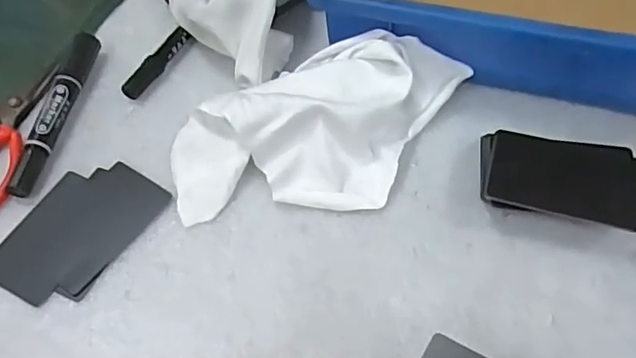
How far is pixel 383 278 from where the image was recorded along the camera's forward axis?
326 millimetres

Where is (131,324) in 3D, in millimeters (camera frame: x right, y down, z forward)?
(-107, 84, 314)

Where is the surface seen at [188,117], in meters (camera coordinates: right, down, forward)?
(-0.095, -0.045, 0.402)

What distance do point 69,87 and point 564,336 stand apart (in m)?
0.368

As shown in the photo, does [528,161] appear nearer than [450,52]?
Yes

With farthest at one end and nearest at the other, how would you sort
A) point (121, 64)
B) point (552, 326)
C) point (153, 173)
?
point (121, 64) → point (153, 173) → point (552, 326)

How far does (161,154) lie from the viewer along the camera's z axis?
381 millimetres

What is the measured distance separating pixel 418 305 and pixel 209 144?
0.179 metres

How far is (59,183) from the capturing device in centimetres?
37.1

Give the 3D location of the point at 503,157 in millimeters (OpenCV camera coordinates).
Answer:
(113, -13, 337)

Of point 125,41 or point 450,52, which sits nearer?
point 450,52

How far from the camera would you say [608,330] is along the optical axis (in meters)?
0.303

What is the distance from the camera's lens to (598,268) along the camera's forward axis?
1.058 ft

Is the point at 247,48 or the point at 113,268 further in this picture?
the point at 247,48

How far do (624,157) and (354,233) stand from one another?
17.1 cm

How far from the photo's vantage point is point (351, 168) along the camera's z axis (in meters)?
0.368

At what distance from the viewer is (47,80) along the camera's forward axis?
40.9 centimetres

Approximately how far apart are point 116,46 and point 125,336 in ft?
0.796

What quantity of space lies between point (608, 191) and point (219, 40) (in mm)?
276

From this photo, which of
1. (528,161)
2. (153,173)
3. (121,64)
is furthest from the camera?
(121,64)

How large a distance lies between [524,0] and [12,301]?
1.363 feet

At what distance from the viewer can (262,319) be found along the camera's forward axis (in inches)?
12.35

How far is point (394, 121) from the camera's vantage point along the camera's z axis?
1.286 feet
